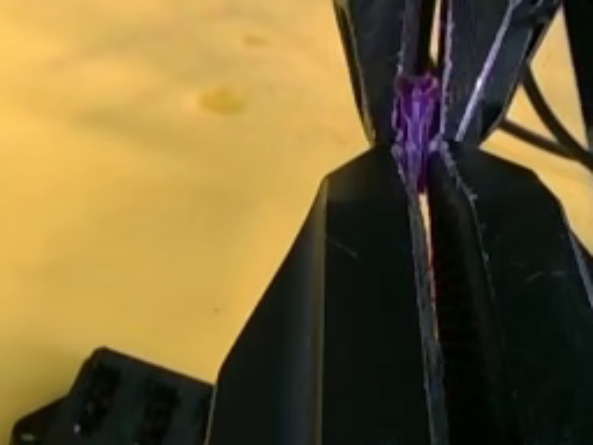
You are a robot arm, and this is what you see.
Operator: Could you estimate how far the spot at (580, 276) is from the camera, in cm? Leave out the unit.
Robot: 7.0
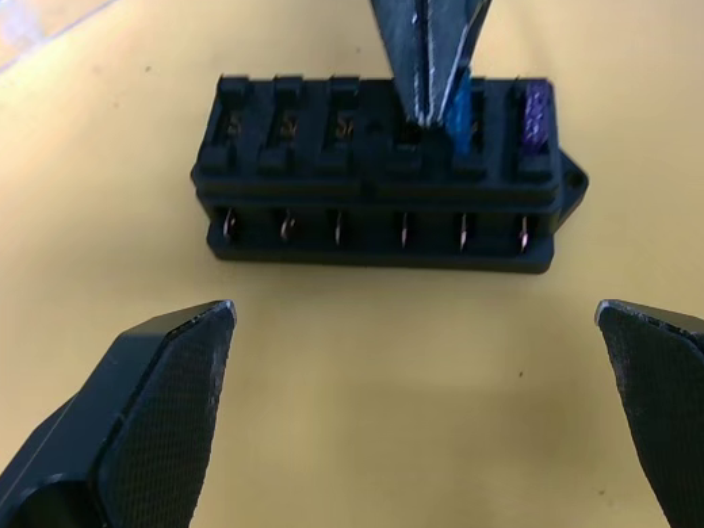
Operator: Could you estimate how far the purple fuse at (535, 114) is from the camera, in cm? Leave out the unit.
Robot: 12.4
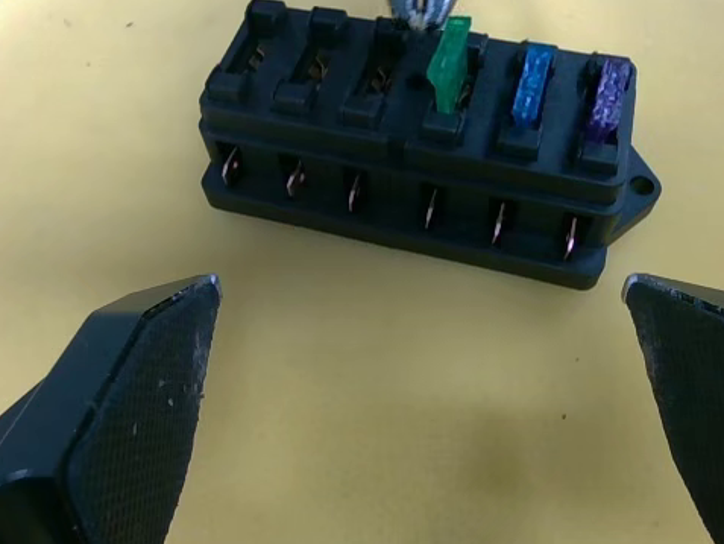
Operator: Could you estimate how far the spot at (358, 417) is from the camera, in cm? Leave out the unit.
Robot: 12.5
